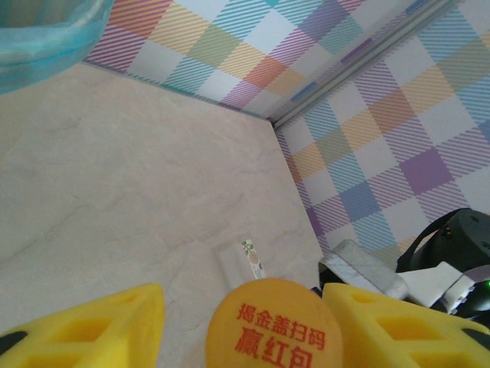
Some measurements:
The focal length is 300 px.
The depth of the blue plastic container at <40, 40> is 11.9 cm.
